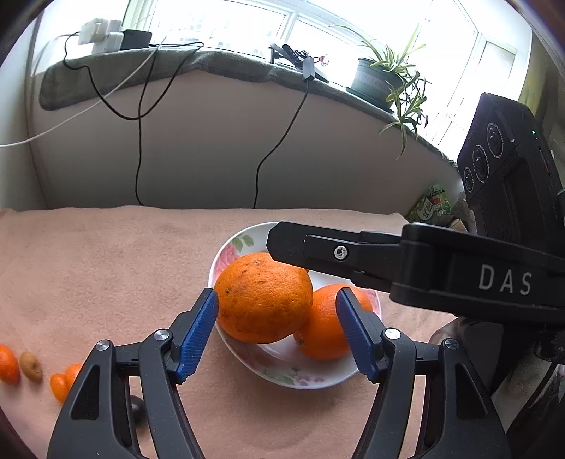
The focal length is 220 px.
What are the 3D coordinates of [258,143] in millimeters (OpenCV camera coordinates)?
(-36, -166, 370)

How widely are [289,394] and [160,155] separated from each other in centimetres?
38.1

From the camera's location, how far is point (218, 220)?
0.267m

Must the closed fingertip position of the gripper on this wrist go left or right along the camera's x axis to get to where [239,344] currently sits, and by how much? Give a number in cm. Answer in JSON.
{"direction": "left", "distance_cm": 2.9}

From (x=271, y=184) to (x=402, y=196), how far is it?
0.507 meters

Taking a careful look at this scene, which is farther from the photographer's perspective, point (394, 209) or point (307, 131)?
point (394, 209)

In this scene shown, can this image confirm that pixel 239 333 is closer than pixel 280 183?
Yes

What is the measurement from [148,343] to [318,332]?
0.388 feet

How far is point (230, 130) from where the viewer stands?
0.332 meters

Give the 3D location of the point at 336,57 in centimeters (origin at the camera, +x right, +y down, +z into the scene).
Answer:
(31.3, -95.6, 84.5)

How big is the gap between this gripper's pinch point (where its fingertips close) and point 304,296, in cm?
1.8

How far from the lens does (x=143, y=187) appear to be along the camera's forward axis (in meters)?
0.342

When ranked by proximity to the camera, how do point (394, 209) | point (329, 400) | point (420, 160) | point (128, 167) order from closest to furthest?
1. point (329, 400)
2. point (128, 167)
3. point (420, 160)
4. point (394, 209)

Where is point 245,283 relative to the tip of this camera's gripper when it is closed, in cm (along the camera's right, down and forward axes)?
(-2.0, -0.5, -0.1)

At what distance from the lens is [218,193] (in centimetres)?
41.8

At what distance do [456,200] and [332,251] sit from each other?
1.248 meters

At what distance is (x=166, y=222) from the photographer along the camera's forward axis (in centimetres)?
23.4

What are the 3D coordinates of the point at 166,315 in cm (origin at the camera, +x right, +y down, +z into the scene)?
(-10.0, 7.2, 16.5)

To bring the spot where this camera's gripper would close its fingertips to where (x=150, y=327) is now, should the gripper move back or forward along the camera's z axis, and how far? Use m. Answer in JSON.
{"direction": "forward", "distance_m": 0.021}

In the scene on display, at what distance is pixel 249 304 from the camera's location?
0.400 ft

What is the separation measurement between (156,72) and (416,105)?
461 mm

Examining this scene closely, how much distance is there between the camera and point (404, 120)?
1.065 ft

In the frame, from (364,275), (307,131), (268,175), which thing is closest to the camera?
(364,275)

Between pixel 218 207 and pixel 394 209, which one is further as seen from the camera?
pixel 394 209

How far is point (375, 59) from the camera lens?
372mm

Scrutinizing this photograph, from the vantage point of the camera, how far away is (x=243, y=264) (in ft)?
0.477

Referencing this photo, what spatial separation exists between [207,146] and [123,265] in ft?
0.807
